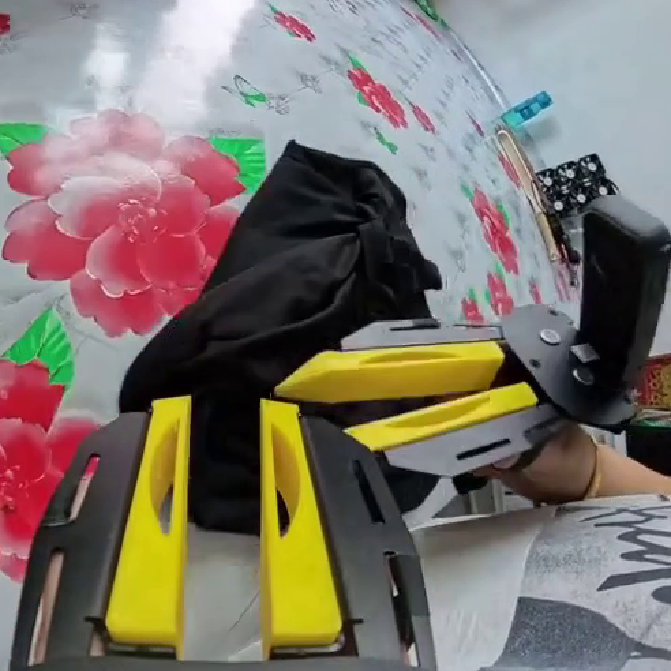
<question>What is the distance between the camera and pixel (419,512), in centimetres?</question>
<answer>39 centimetres.</answer>
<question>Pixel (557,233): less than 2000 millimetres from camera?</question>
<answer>Yep.</answer>
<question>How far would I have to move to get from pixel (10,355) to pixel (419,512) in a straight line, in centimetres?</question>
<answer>40 centimetres.</answer>
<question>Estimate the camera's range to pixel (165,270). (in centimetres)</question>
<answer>27 centimetres.</answer>
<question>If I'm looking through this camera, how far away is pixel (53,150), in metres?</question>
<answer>0.23 metres.</answer>
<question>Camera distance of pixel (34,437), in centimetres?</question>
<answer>17 centimetres.</answer>
